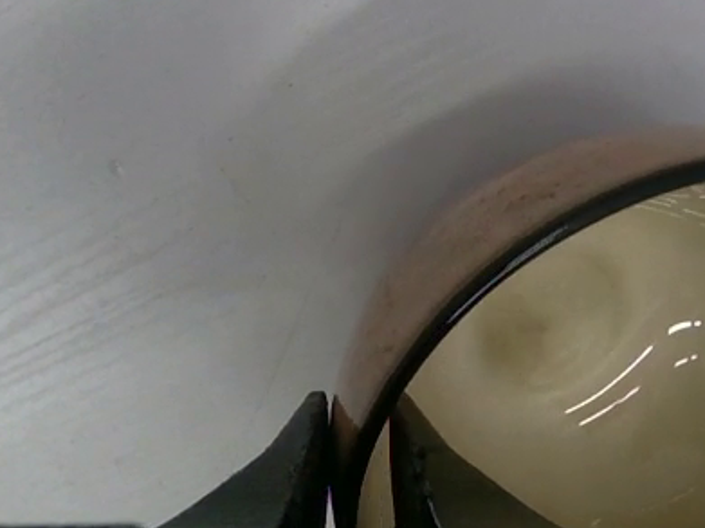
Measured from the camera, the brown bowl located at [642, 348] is 18.3 centimetres away.
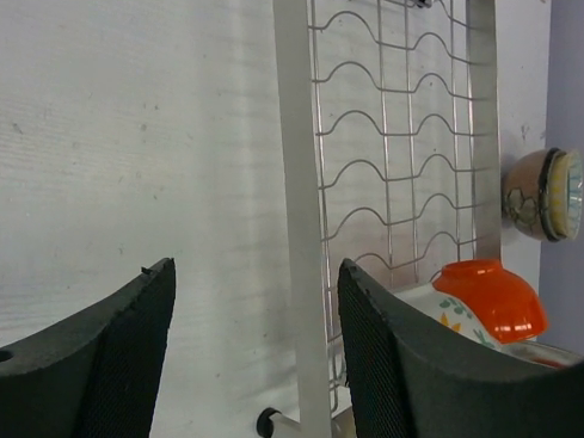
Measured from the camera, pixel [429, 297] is 29.5 centimetres away.
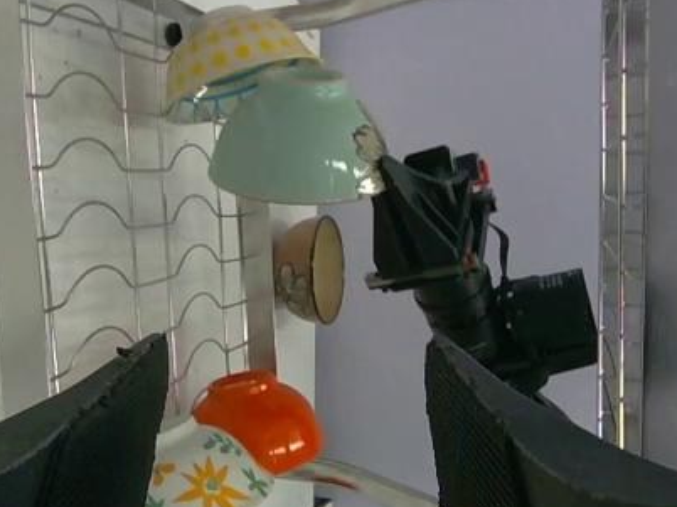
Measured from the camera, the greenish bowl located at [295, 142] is 38.0 centimetres away.
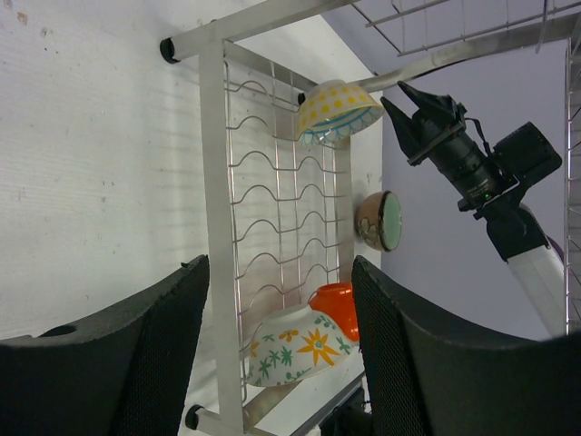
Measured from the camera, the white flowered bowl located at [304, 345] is 33.8 centimetres away.
